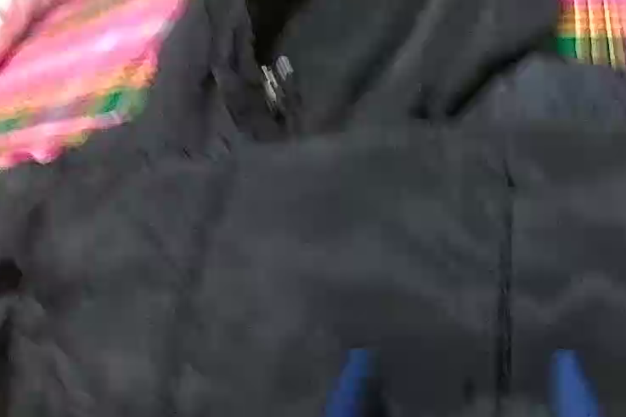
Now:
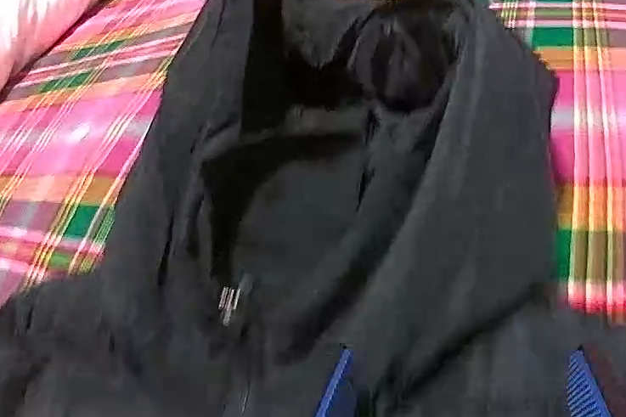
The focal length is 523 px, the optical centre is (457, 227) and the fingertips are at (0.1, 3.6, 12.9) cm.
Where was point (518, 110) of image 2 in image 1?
out of view
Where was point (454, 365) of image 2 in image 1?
[478, 99]
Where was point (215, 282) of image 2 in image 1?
[260, 70]
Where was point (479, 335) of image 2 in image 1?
[501, 71]
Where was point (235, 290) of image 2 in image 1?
[277, 72]
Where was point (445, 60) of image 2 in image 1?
out of view
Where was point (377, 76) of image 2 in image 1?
out of view
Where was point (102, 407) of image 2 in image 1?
[140, 187]
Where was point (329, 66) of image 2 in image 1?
out of view
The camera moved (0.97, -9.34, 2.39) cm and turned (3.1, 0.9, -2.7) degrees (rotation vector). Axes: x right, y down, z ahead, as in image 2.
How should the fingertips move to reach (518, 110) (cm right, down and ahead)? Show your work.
In image 1: out of view, so can't triangulate
Depth by eye ≈ 20.5 cm
Right of the camera = (x - centre x) * depth / focal length = (518 - 457) * 20.5 / 523 = 2.4 cm
Down from the camera = (y - centre y) * depth / focal length = (110 - 227) * 20.5 / 523 = -4.6 cm
From the fingertips = (right, down, depth) - fingertips = (2.4, -4.6, 20.5) - (0.1, 3.6, 12.9) = (2.3, -8.2, 7.6) cm
If I closed now, would that point be between the fingertips? no
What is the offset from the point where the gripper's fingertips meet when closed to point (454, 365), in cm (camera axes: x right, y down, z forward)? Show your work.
In image 1: (478, 99)
Lens distortion: small
Without the rotation = (478, 99) rotated by (-3.1, -0.9, 2.7) degrees = (475, 130)
Disparity in y = 130 - 365 = -235 px
Pixels from centre = 130 - 227 = -97 px
Depth = (focal length * move down - pixels from centre * move ahead) / disparity = (523 * (-9.34) - (-97) * 2.39) / (-235) = (-4884.82 - (-231.83)) / (-235) = -4652.99 / (-235) = 19.8 cm
Right of the camera ≈ -0.1 cm
Down from the camera ≈ 5.4 cm
From the fingertips = (right, down, depth) - fingertips = (-0.1, 5.4, 19.8) - (0.1, 3.6, 12.9) = (-0.2, 1.8, 6.9) cm
If I closed now, would that point be between the fingertips? no
